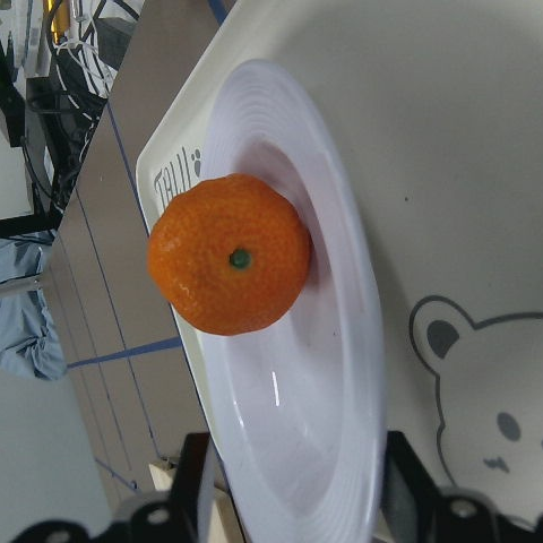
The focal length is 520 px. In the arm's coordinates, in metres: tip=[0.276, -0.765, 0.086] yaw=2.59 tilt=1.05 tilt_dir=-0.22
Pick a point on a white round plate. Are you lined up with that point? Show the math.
White round plate: pixel (298, 385)
Spot straight below the gripper: (351, 437)
Offset right in the picture ~ -0.089 m
Offset up in the picture ~ -0.046 m (measured in the arm's xy plane; from this camera angle, the point appears above the landing spot)
Picture right, in the arm's axes = (cos(yaw), sin(yaw)) = (cos(2.59), sin(2.59)) = (-0.852, 0.524)
Picture up, in the arm's axes = (-sin(yaw), cos(yaw)) = (-0.524, -0.852)
Move = offset right * picture right + offset up * picture up = -0.089 * (-0.852, 0.524) + (-0.046) * (-0.524, -0.852) = (0.100, -0.007) m
Target = tip + move = (0.276, -0.765) + (0.100, -0.007) = (0.376, -0.772) m
Length of the move = sqrt(0.100**2 + (-0.007)**2) = 0.100 m
Lined up (within 0.02 m)? 0.100 >= 0.02, so no
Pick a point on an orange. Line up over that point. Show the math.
Orange: pixel (230, 243)
Spot straight below the gripper: (351, 437)
Offset right in the picture ~ -0.072 m
Offset up in the picture ~ 0.047 m
Picture right, in the arm's axes = (cos(yaw), sin(yaw)) = (cos(2.59), sin(2.59)) = (-0.852, 0.524)
Picture up, in the arm's axes = (-sin(yaw), cos(yaw)) = (-0.524, -0.852)
Move = offset right * picture right + offset up * picture up = -0.072 * (-0.852, 0.524) + 0.047 * (-0.524, -0.852) = (0.037, -0.078) m
Target = tip + move = (0.276, -0.765) + (0.037, -0.078) = (0.313, -0.843) m
Length of the move = sqrt(0.037**2 + (-0.078)**2) = 0.086 m
Lined up already (within 0.02 m)? 0.086 >= 0.02, so no
